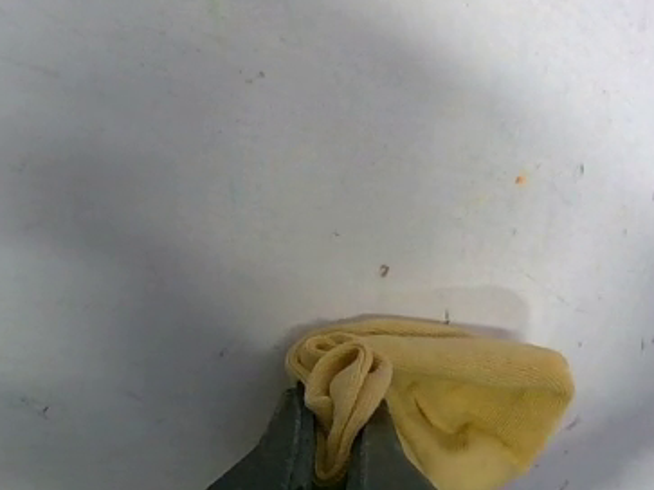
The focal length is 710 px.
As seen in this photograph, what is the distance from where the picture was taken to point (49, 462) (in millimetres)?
133

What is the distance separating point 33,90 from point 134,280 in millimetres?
36

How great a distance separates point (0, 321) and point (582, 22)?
0.142 metres

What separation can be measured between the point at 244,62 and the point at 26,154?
4.0 cm

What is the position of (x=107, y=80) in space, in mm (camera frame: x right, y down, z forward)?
(-36, -26, 120)

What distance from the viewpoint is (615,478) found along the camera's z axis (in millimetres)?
246

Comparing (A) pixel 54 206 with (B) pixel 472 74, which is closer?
(A) pixel 54 206

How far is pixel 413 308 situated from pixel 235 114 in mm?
65

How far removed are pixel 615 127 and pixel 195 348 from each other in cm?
12.4

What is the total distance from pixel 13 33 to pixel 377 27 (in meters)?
0.066

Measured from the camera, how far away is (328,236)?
5.95 inches

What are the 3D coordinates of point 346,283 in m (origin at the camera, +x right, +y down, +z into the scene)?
(0.005, 0.009, 0.157)

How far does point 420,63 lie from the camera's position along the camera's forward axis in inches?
5.92

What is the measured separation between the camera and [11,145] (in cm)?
11.6

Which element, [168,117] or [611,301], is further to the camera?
[611,301]

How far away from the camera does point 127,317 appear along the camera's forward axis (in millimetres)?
134

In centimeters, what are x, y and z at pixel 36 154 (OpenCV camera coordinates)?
(-4.6, -1.4, 11.8)

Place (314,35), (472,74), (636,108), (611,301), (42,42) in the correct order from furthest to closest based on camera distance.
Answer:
(611,301) → (636,108) → (472,74) → (314,35) → (42,42)

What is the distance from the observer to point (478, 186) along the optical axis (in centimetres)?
16.9

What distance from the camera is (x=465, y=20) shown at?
153 mm

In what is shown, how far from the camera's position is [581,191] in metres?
0.188

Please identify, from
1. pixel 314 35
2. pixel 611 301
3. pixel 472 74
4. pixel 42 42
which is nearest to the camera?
pixel 42 42

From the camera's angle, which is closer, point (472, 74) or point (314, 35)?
point (314, 35)
